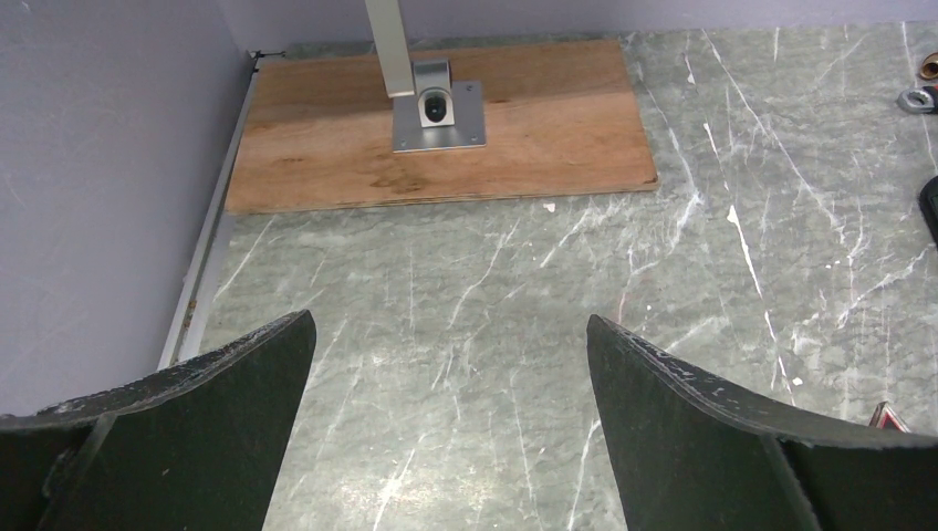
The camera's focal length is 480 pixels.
<question>Where's the metal stand located at (438, 104) relative to the claw, left or right? Tell me briefly.</question>
<answer>Left for the metal stand located at (438, 104).</answer>
<question>I'm aiming for the wooden board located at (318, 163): left or right from here? Tell me briefly.</question>
<answer>That's left.</answer>
